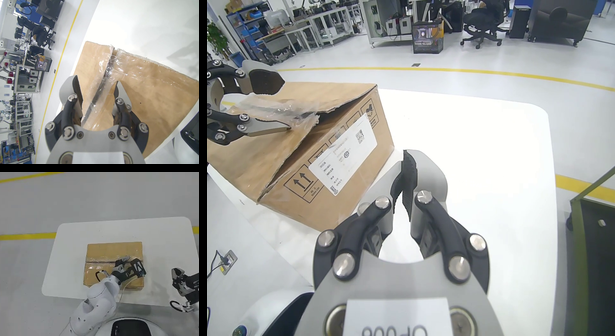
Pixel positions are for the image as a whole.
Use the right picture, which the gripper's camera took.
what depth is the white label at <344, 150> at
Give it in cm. 24.4
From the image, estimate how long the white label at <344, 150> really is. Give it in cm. 12.7
